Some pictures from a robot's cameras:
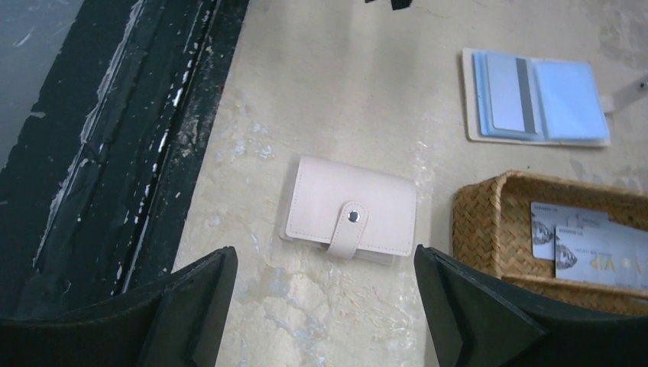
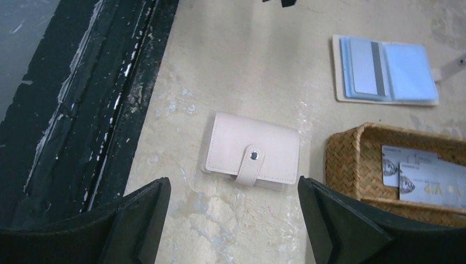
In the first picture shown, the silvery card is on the right.
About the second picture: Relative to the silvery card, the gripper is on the left.
